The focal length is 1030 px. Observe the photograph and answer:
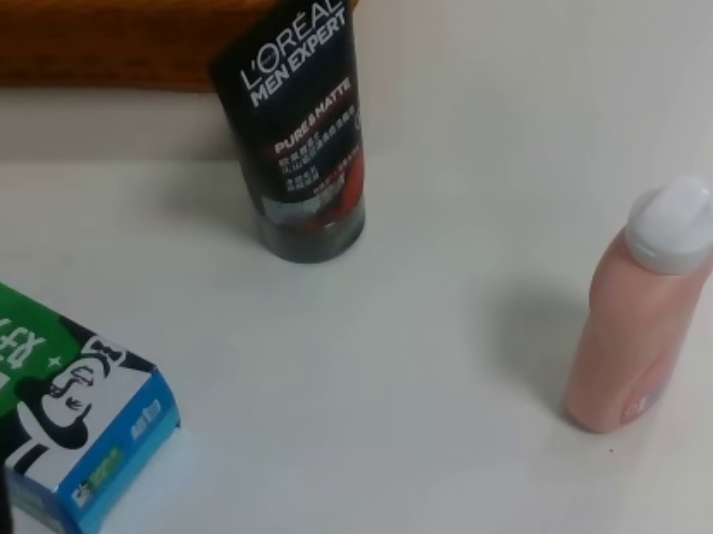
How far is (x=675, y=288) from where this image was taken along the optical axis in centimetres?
33.0

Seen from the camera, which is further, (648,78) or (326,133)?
(648,78)

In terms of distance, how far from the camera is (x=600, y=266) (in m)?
0.345

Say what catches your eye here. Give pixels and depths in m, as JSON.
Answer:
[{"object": "tube", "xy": [302, 149], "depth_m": 0.395}]

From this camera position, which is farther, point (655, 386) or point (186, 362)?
point (186, 362)

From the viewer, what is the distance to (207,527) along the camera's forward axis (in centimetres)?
38.5

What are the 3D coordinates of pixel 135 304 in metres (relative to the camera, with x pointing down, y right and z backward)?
(0.016, -0.093, -0.444)

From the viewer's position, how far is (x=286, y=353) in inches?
16.78

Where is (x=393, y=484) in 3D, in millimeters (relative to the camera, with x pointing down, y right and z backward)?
(82, 14, -391)

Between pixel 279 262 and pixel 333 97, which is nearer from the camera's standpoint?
pixel 333 97

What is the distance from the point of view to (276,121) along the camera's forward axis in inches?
14.82

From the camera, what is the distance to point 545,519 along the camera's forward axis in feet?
1.245

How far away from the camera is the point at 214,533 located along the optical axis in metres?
0.384

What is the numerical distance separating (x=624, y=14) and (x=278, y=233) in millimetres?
232

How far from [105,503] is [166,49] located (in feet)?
0.681

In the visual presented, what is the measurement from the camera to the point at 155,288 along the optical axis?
1.472 ft

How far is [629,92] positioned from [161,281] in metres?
0.242

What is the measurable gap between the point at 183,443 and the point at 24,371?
0.065 metres
